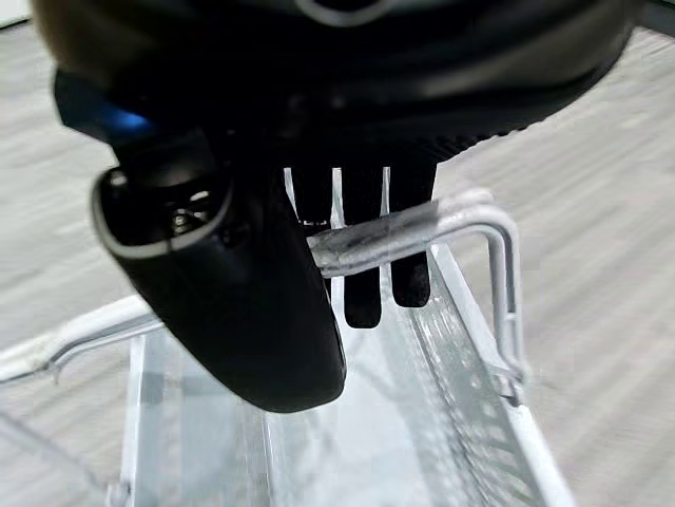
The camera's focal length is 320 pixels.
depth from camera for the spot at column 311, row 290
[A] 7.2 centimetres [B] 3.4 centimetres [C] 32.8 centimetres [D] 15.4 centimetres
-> [A] 7.2 centimetres
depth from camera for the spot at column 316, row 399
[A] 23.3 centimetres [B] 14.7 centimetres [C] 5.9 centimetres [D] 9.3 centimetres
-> [D] 9.3 centimetres
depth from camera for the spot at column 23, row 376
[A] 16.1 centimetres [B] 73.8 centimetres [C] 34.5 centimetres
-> [A] 16.1 centimetres
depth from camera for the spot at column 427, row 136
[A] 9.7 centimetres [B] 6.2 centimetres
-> [B] 6.2 centimetres
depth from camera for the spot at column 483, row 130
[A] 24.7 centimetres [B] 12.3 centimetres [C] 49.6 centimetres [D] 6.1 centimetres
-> [D] 6.1 centimetres
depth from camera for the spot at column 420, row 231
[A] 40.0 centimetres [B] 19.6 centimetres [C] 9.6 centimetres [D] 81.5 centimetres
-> [C] 9.6 centimetres
